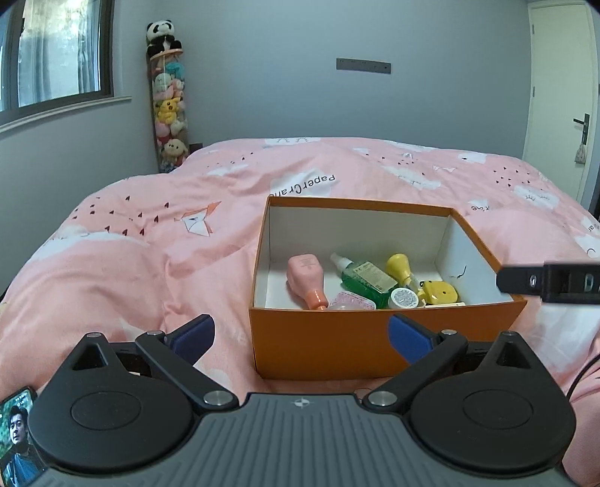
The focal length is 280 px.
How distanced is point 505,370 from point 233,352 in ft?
0.835

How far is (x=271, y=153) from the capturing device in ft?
2.755

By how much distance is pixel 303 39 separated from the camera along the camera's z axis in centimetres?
166.8

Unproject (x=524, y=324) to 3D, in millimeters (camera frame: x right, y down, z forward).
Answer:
(279, 92, 258)

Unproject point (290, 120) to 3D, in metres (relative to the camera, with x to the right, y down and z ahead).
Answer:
(-0.083, -1.002, 2.007)

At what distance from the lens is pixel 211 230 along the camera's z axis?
50.7cm

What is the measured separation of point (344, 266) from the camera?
0.419 metres

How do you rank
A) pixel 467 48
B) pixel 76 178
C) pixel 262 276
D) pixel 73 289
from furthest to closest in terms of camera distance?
pixel 467 48, pixel 76 178, pixel 262 276, pixel 73 289

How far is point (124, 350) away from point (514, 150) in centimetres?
300.0

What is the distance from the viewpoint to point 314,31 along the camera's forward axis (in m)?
1.632

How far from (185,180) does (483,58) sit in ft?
8.330

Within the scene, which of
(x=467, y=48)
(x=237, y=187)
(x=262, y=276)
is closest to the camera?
(x=262, y=276)

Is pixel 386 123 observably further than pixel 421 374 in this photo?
Yes

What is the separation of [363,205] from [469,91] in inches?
90.19

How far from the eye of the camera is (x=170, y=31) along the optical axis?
4.817ft

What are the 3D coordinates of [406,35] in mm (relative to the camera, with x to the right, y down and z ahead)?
(821, -1677, 1594)

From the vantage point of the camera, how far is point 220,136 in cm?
206.9

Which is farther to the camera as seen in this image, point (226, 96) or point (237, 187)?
point (226, 96)

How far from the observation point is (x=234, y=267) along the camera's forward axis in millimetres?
401

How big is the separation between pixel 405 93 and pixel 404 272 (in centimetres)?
203.5

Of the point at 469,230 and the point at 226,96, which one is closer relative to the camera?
the point at 469,230

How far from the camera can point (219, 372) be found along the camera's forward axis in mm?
246

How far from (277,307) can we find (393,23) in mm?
2312
